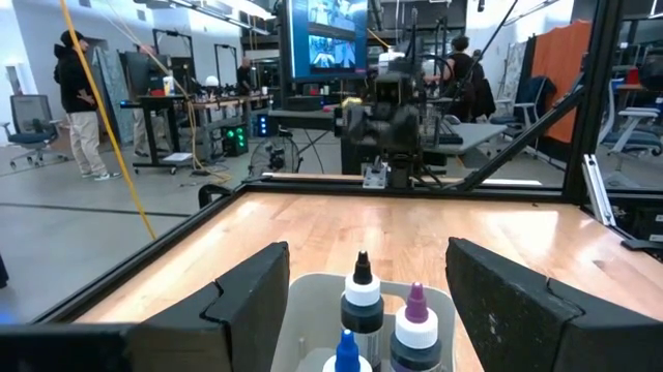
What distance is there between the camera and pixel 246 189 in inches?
31.33

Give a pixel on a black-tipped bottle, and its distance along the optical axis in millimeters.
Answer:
(362, 289), 237 millimeters

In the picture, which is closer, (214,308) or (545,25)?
(214,308)

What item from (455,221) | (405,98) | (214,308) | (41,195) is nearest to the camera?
(214,308)

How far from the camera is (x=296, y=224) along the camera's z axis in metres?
0.614

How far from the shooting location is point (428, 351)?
0.660ft

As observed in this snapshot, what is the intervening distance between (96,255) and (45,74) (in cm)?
403.9

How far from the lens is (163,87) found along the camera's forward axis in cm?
368.5

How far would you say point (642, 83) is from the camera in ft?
12.420

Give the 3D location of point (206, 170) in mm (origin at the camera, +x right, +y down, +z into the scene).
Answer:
(-1488, -214, 3902)

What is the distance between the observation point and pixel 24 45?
4436mm

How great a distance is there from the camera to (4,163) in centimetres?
443.9

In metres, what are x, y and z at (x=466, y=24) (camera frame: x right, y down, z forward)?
(1.525, -1.921, 3.864)

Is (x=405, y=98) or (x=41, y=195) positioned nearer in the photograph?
(x=405, y=98)

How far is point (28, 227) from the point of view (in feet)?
8.734

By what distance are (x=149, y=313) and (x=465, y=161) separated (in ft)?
2.934

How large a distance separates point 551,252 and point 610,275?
2.94 inches

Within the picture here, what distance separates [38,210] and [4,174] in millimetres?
1923
